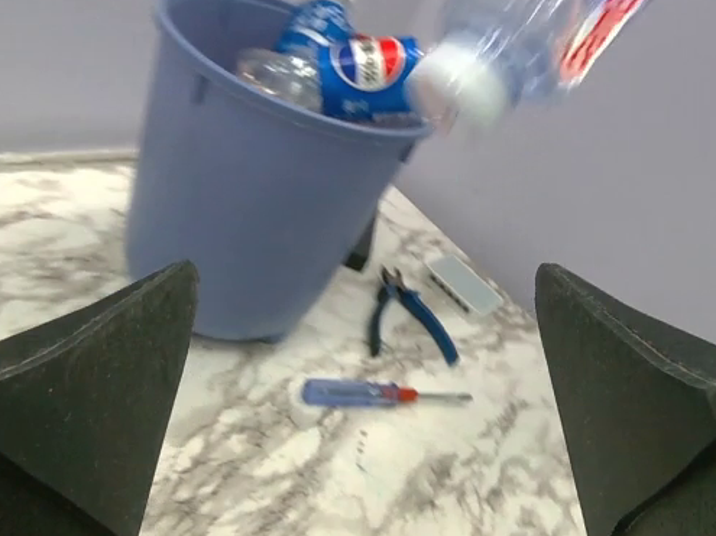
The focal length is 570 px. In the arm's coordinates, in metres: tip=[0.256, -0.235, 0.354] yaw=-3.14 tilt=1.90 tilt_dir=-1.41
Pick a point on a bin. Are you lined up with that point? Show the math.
Bin: pixel (259, 189)
Spot straight below the gripper: below the image
Error right in the image ≈ -0.038 m
Error up in the image ≈ 0.247 m
Image right, in the arm's axes = (cos(yaw), sin(yaw)) = (cos(-3.14), sin(-3.14)) = (-1.000, -0.002)
Image up, in the arm's axes = (-sin(yaw), cos(yaw)) = (0.002, -1.000)
Move = error right × image right + error up × image up = -0.038 × (-1.000, -0.002) + 0.247 × (0.002, -1.000) = (0.038, -0.247) m
New position = tip + move = (0.256, -0.235) + (0.038, -0.247) = (0.294, -0.482) m
Distance to move = √(0.038² + (-0.247)²) = 0.250 m
Lined up (within 0.02 m)? 0.250 ≥ 0.02, so no
